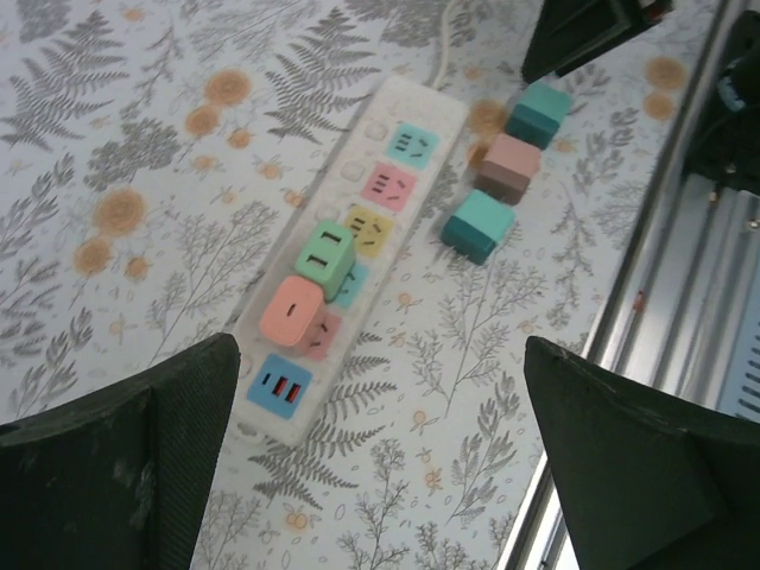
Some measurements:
Relative to my fingertips, how far to the side is the salmon plug seen at 292,311 in inches? Roughly 2.1 inches to the left for the salmon plug seen at 292,311.
Relative to my fingertips, how far to the side is the green plug seen at 324,251 in inches? Roughly 1.4 inches to the left for the green plug seen at 324,251.
Find the distance between the green plug seen at 324,251 and the camera. I need it in inches. Estimated at 11.5 inches.
Ignoring left-right and up-down, how far ahead of the fingers along the tool axis is the salmon plug seen at 292,311 in inches? That'd be 3.5 inches.
